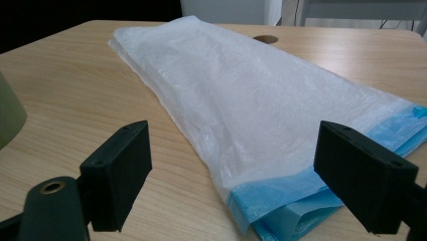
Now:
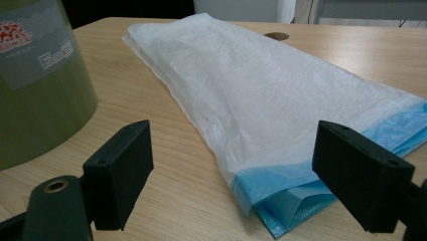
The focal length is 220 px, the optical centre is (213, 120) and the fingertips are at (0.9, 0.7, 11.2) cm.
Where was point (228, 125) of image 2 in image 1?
[220, 136]
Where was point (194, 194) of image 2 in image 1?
[188, 211]
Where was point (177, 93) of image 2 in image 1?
[167, 102]
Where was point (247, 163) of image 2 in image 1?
[242, 176]
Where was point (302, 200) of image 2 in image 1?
[301, 217]
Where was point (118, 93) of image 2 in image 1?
[104, 102]
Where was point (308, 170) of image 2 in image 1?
[305, 181]
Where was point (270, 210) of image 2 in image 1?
[268, 226]
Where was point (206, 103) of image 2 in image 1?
[198, 113]
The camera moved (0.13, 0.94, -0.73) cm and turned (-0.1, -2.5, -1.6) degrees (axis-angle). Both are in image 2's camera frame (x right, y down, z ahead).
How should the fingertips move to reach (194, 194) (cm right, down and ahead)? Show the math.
In image 1: (188, 211)
Lens distortion: small
Corrected for the turn = (188, 211) rotated by (0.1, 2.5, 1.6) degrees = (195, 210)
Parallax in y = 210 − 194 = 16 px
Pixels from centre = 210 − 120 = 90 px
Depth = (focal length × move down − pixels from centre × move ahead) / parallax = (220 × 0.94 − 90 × (-0.73)) / 16 = (206.8 − (-65.7)) / 16 = 272.5 / 16 = 17.0 cm
Right of the camera = (x − centre x) × depth / focal length = (194 − 213) × 17.0 / 220 = -1.5 cm
Down from the camera = (y − centre y) × depth / focal length = (194 − 120) × 17.0 / 220 = 5.7 cm
From the fingertips = (right, down, depth) − fingertips = (-1.5, 5.7, 17.0) − (0.9, 0.7, 11.2) = (-2.4, 5.0, 5.8) cm
Would closing now pinch that exact spot? no
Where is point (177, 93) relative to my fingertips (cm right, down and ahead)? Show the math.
In image 1: (167, 102)
Lens distortion: small
Corrected for the turn = (167, 102) rotated by (0.1, 2.5, 1.6) degrees = (177, 101)
Parallax in y = 101 − 93 = 8 px, too small to triangulate
Depth by eye ≈ 28.5 cm
Right of the camera = (x − centre x) × depth / focal length = (177 − 213) × 28.5 / 220 = -4.7 cm
Down from the camera = (y − centre y) × depth / focal length = (93 − 120) × 28.5 / 220 = -3.5 cm
From the fingertips = (right, down, depth) − fingertips = (-4.7, -3.5, 28.5) − (0.9, 0.7, 11.2) = (-5.6, -4.2, 17.3) cm
Would closing now pinch that exact spot? no
